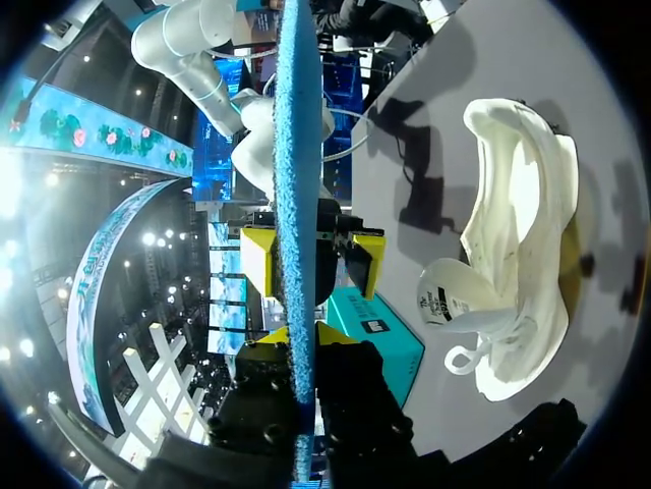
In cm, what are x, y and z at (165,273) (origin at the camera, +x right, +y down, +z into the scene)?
(-406.1, 79.2, 464.8)

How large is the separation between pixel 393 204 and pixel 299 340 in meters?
0.516

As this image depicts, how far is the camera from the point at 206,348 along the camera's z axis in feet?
19.762

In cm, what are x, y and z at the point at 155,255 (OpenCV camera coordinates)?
(-405.3, 28.5, 423.8)

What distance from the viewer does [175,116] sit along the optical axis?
413.3 cm

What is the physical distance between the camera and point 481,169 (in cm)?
14.2

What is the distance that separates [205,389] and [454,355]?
797.0cm

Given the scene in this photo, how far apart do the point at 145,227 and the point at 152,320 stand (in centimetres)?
227.8

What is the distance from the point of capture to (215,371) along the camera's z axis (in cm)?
593.0

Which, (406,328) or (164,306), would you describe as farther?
(164,306)

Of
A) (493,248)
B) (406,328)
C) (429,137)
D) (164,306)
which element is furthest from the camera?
(164,306)

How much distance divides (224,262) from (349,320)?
6195 mm

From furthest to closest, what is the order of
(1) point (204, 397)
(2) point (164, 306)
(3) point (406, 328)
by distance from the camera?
(1) point (204, 397) → (2) point (164, 306) → (3) point (406, 328)

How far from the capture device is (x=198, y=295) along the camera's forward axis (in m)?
5.948

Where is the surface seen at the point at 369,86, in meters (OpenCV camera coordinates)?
(0.675, -2.058, 2.210)

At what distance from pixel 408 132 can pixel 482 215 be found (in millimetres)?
347

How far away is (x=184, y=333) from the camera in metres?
5.213

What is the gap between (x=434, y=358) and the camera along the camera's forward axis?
0.312 m

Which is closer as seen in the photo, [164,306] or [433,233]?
[433,233]

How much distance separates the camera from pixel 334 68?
73.84 inches

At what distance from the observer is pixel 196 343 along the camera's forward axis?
574.7 cm

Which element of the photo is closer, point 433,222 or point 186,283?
point 433,222

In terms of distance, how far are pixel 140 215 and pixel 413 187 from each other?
531.7 centimetres
